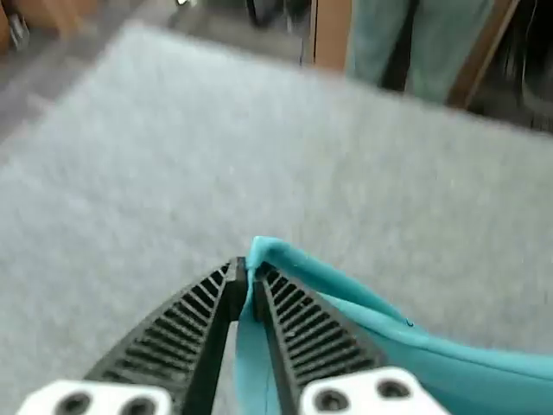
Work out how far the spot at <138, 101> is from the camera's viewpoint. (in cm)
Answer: 59.1 cm.
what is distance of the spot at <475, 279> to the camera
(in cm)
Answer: 41.2 cm.
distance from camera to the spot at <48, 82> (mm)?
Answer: 1817 mm.
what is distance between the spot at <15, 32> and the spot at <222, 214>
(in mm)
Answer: 1984 mm.
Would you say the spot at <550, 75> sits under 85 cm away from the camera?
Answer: No.
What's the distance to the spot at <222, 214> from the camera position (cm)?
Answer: 46.9 cm.
